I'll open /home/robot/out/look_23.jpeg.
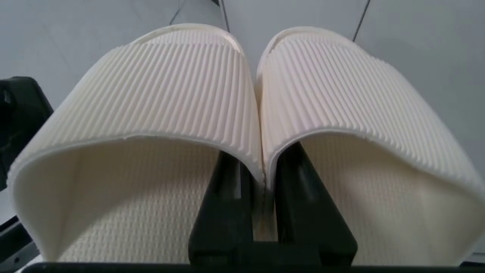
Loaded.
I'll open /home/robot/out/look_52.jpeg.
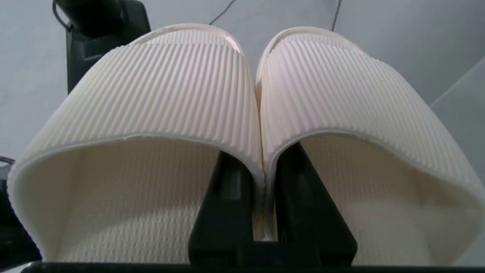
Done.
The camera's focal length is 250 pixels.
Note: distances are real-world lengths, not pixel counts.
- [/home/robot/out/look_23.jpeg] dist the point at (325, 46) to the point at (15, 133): 47.1 centimeters.
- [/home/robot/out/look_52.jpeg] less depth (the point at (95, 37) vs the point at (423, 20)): The point at (423, 20).
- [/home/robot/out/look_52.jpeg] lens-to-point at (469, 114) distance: 30.8 centimeters.
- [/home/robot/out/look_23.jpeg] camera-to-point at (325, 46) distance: 14.3 centimeters.
